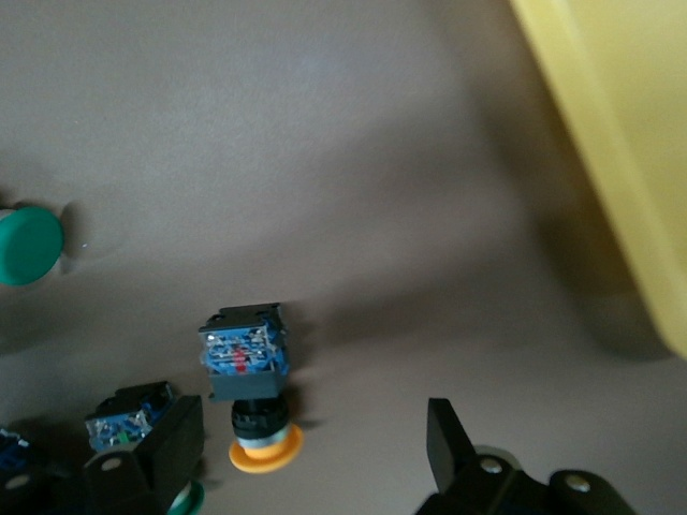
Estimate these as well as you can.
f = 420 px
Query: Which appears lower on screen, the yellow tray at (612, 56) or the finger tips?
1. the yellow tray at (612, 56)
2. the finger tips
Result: 2.
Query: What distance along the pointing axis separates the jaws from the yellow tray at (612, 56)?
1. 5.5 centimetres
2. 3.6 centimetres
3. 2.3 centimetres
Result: 3.
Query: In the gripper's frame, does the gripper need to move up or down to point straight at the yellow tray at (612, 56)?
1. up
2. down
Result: 1.
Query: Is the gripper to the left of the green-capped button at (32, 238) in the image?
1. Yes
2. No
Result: 2.
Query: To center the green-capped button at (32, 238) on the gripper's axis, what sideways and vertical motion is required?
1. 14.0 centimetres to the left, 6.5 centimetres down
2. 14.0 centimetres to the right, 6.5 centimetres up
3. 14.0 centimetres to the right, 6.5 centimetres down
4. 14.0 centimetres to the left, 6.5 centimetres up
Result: 4.
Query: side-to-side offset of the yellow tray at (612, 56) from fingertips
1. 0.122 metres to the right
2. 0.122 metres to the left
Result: 1.
